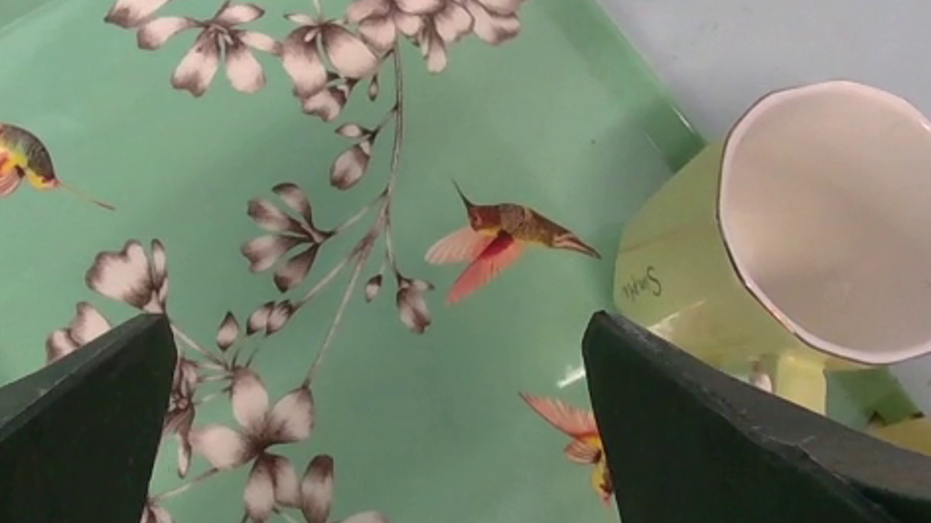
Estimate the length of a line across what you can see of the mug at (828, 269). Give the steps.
Physical size ≈ 7.8 cm
Opposite edges: (707, 148), (915, 356)
Apparent size = √((915 - 707)² + (356 - 148)²) = 294 px
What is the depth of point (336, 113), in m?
0.331
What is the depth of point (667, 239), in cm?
24.6
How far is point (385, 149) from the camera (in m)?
0.328
